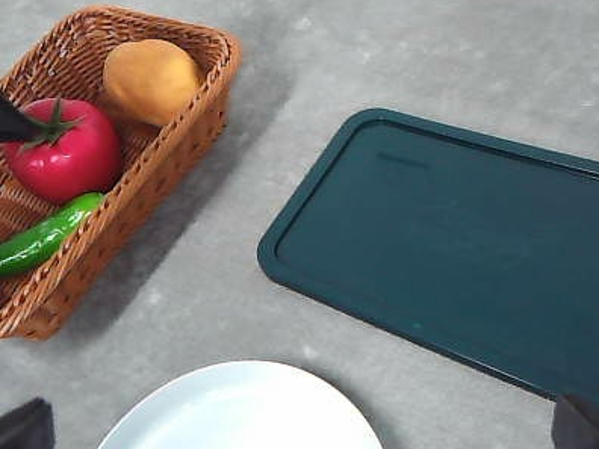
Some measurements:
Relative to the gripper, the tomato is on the left.
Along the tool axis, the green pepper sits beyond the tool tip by 0.35 m.
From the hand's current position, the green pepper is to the left.
